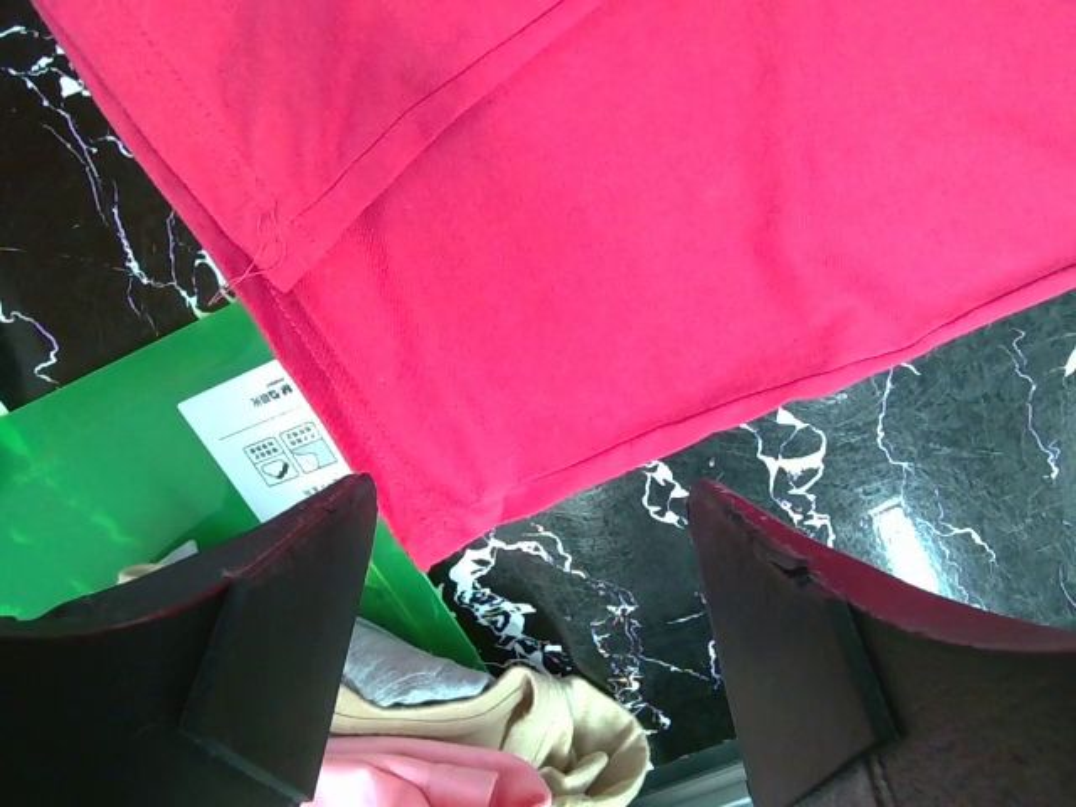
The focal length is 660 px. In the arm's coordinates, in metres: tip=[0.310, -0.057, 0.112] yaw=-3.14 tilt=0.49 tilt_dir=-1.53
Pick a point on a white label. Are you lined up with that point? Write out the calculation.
White label: pixel (256, 421)
Going straight down, the gripper lands at: (539, 362)
Gap right in the picture ≈ -0.105 m
Gap up in the picture ≈ -0.023 m
Picture right, in the arm's axes = (cos(yaw), sin(yaw)) = (cos(-3.14), sin(-3.14)) = (-1.000, -0.002)
Picture up, in the arm's axes = (-sin(yaw), cos(yaw)) = (0.002, -1.000)
Move = gap right · picture right + gap up · picture up = -0.105 · (-1.000, -0.002) + (-0.023) · (0.002, -1.000) = (0.105, 0.023) m
Goal = tip + move = (0.310, -0.057) + (0.105, 0.023) = (0.415, -0.034) m
Distance to move = √(0.105² + 0.023²) = 0.107 m
Lined up (within 0.02 m)? 0.107 ≥ 0.02, so no
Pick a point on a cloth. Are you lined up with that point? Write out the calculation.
Cloth: pixel (543, 242)
Going straight down, the gripper lands at: (539, 362)
Gap right in the picture ≈ 0.000 m
Gap up in the picture ≈ 0.043 m
Picture right, in the arm's axes = (cos(yaw), sin(yaw)) = (cos(-3.14), sin(-3.14)) = (-1.000, -0.002)
Picture up, in the arm's axes = (-sin(yaw), cos(yaw)) = (0.002, -1.000)
Move = gap right · picture right + gap up · picture up = 0.000 · (-1.000, -0.002) + 0.043 · (0.002, -1.000) = (0.000, -0.043) m
Goal = tip + move = (0.310, -0.057) + (0.000, -0.043) = (0.310, -0.100) m
Distance to move = √(0.000² + (-0.043)²) = 0.043 m
Lined up (within 0.02 m)? 0.043 ≥ 0.02, so no
